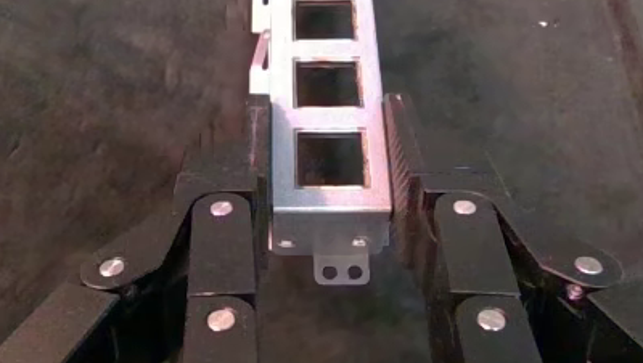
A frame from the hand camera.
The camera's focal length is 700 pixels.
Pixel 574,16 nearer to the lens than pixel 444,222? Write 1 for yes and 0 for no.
0
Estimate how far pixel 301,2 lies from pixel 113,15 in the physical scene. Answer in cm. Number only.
5.0
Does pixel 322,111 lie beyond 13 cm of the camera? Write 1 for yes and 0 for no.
1
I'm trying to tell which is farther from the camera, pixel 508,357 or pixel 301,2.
pixel 301,2
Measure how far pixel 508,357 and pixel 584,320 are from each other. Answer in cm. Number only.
2.1
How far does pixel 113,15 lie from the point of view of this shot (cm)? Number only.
17.9
